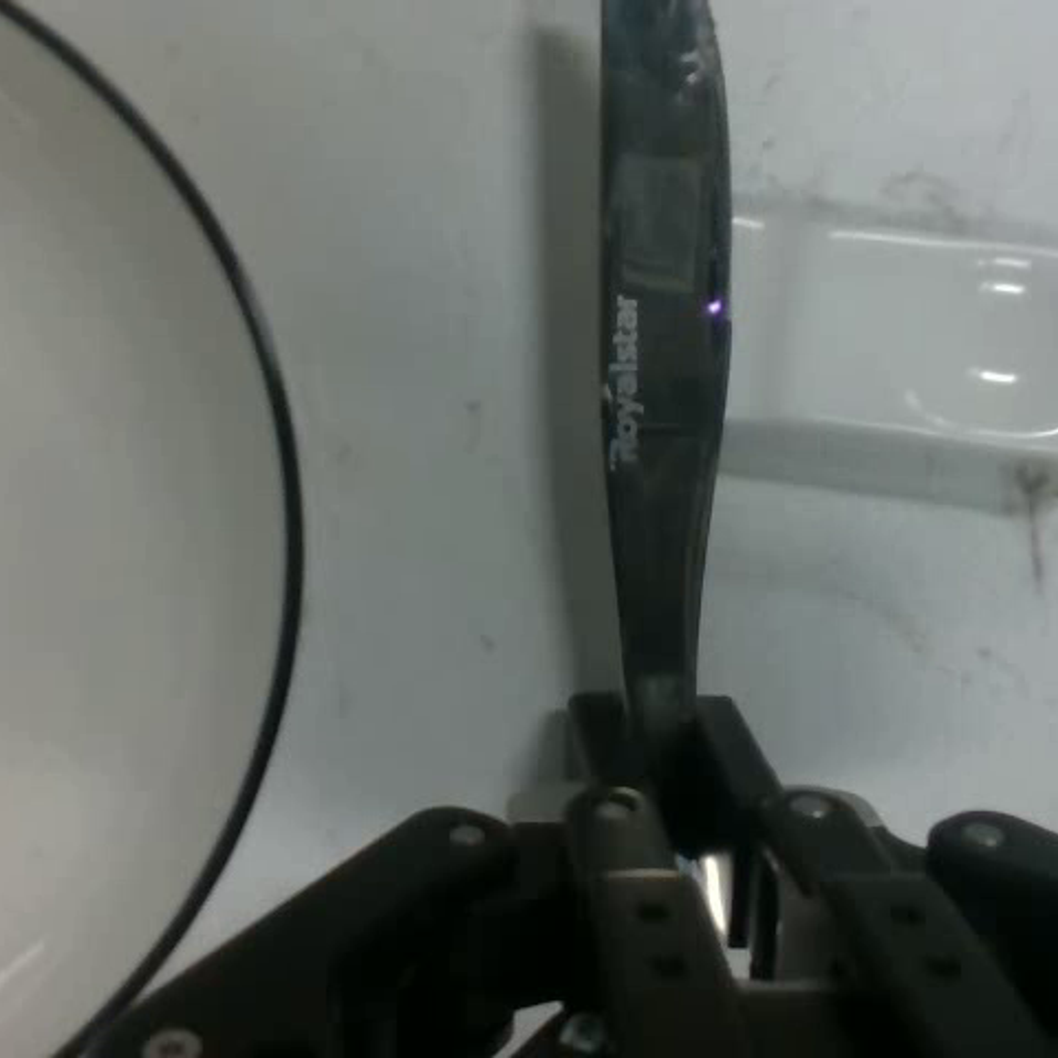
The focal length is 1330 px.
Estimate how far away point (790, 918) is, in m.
0.128
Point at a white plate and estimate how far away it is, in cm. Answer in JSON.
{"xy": [14, 530], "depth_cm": 21.6}
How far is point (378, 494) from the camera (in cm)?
21.8
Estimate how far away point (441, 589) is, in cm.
21.8
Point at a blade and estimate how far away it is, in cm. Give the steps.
Position in the image: (664, 351)
Edge pixels: (602, 355), (728, 355)
Size in the image = 728 - 602 = 126 px
Real size ≈ 1.6 cm
Depth = focal length * real size / size in the image = 1330 * 1.6 / 126 = 16.9 cm
